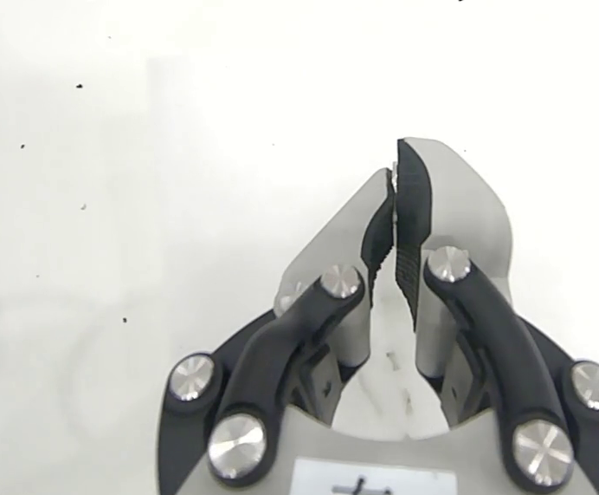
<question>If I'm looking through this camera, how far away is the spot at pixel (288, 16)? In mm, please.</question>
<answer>180mm.</answer>
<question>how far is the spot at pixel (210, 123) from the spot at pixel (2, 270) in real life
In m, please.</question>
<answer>0.105m.</answer>
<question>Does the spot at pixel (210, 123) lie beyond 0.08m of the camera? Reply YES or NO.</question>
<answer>YES.</answer>
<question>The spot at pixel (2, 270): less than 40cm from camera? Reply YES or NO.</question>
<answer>YES.</answer>
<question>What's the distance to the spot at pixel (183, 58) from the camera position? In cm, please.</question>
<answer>18.5cm.</answer>
